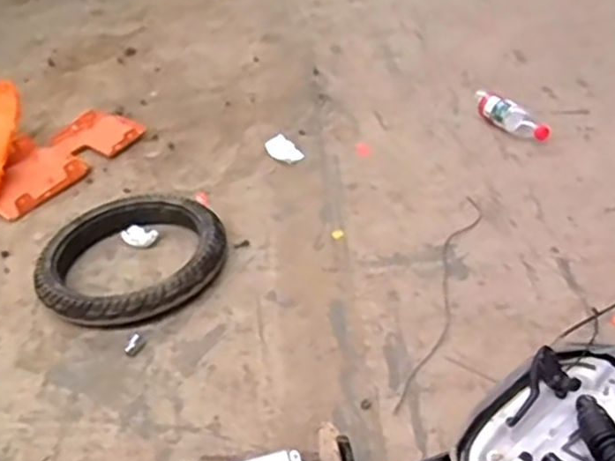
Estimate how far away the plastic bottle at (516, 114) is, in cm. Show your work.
Opposite edges: (475, 96), (549, 137)
Physical size: about 20.0 cm
Size in pixels = sqrt((549 - 475)^2 + (137 - 96)^2) = 85 px
Focal length: about 710 px
Depth = focal length * physical size / size in pixels = 710 * 20.0 / 85 = 167.1 cm
